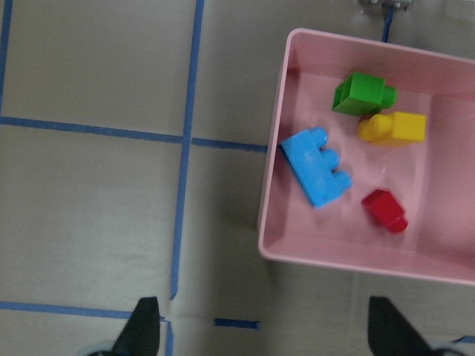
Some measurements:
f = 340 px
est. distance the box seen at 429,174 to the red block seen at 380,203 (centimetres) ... 9.8
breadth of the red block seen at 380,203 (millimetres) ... 33
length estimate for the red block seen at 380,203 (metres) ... 0.058
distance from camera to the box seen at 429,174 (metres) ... 0.463
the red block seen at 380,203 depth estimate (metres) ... 0.424
